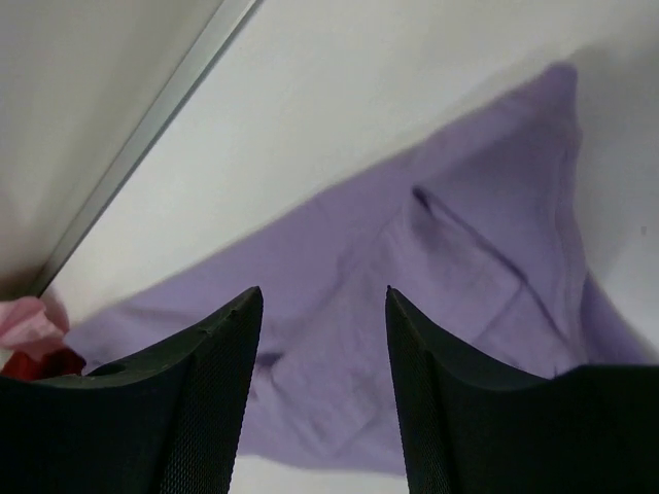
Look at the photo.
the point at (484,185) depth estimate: 0.19 meters
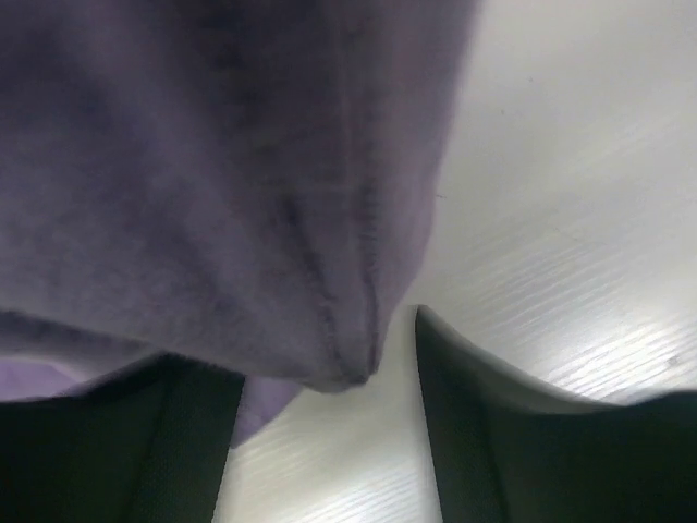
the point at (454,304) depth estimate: 0.20 meters
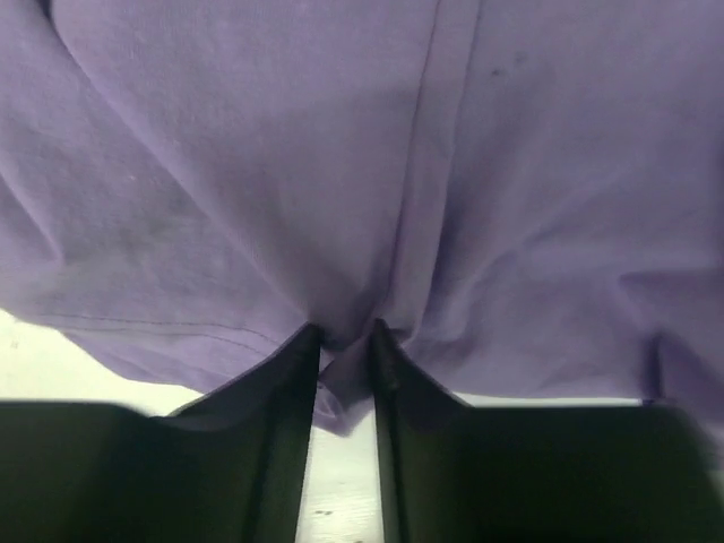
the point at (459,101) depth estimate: 0.13 meters
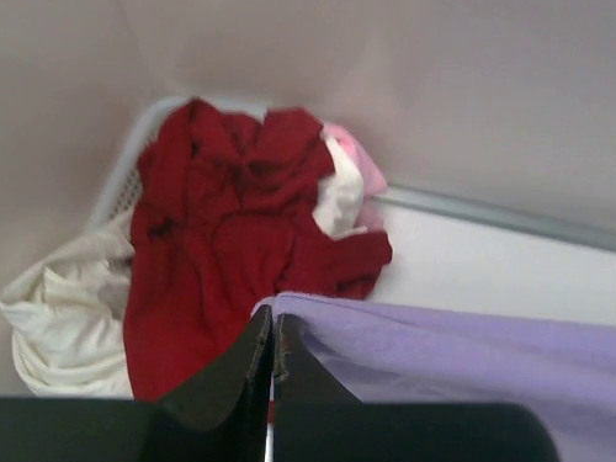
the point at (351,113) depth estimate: 0.58 meters
